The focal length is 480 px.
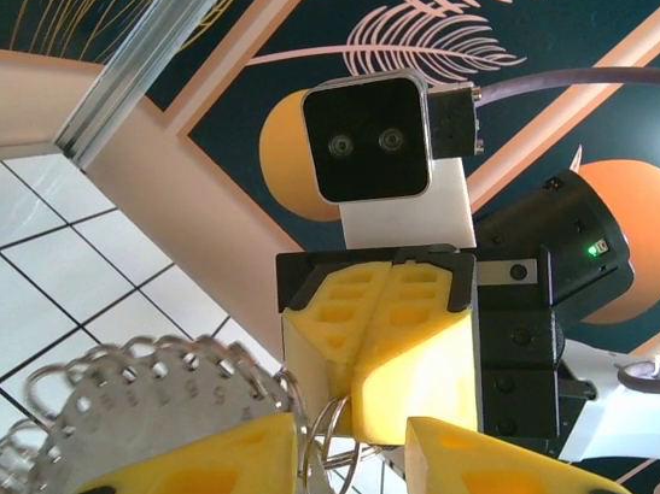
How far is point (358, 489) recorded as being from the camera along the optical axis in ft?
1.892

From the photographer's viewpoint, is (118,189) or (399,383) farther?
(118,189)

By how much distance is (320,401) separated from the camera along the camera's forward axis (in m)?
0.109

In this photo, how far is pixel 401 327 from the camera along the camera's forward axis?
0.115 metres

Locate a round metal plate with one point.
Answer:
[140, 412]

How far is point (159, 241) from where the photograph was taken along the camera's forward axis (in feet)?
2.338

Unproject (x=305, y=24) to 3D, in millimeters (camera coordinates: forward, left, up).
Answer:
(610, 30, 280)

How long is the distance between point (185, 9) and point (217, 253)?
0.322 metres

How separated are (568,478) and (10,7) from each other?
538mm

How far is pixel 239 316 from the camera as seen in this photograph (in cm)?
66.8

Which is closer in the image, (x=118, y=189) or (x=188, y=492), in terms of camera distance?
(x=188, y=492)

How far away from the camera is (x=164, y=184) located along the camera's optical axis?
2.270 feet

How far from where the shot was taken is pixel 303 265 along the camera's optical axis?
0.607 feet

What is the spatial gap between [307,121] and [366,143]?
23 millimetres

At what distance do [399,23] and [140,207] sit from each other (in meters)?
0.438

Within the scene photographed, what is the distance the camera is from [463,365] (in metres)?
0.113

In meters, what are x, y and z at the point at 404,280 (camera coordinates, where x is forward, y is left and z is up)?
(0.144, -0.023, -0.010)

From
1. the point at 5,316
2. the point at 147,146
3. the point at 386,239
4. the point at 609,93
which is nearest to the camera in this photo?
the point at 386,239
